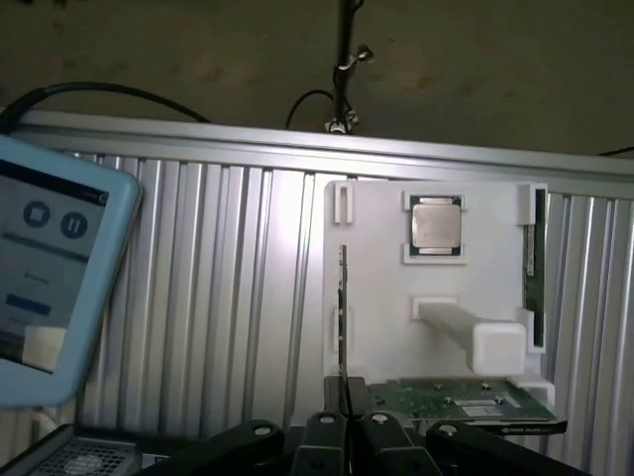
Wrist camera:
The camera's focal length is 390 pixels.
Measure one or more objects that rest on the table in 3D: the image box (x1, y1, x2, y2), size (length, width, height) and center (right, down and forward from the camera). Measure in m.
white plastic fixture: [323, 180, 554, 400], [0.190, 0.179, 0.151], [0.102, 0.038, 0.287] m

